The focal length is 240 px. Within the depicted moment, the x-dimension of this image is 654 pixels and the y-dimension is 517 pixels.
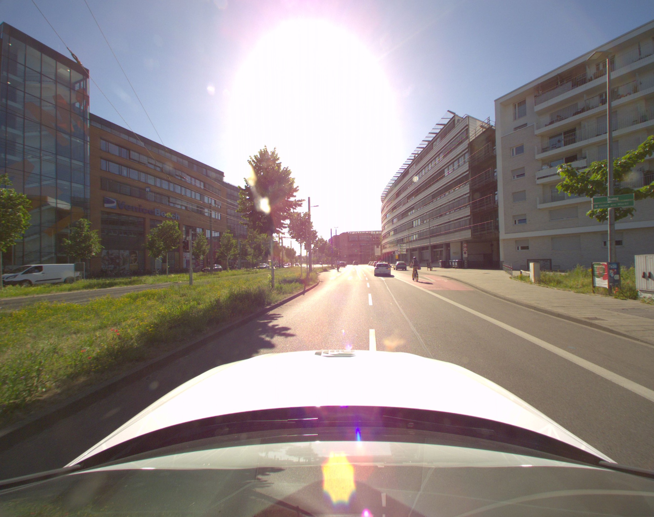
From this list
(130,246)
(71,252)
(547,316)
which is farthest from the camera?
(130,246)

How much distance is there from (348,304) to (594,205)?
959 cm

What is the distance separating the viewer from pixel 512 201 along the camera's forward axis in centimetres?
2975

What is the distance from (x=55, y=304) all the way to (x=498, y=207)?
40.1m

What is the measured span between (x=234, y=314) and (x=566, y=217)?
34.2 m

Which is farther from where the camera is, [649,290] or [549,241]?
[549,241]

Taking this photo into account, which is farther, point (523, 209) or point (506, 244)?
point (506, 244)

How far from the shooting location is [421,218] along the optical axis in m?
51.2

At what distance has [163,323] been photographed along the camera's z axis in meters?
5.37

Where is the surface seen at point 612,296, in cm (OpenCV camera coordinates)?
(942, 132, 820)

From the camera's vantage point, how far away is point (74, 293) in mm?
14005

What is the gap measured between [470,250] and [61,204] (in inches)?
2366

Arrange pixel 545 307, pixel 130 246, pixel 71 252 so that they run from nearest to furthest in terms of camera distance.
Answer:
pixel 545 307, pixel 71 252, pixel 130 246

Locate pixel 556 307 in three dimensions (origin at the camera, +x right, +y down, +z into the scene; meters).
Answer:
(6.66, 1.47, 7.26)

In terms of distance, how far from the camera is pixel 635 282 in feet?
25.4

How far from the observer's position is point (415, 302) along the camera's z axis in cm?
896

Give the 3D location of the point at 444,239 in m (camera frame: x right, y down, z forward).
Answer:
(19.72, -3.01, 42.63)

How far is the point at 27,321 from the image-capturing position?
6.33m

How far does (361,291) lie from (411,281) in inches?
305

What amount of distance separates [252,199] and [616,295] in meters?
13.7

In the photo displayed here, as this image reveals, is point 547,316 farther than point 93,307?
No

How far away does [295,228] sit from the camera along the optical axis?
2164 cm

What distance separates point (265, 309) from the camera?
7060 mm
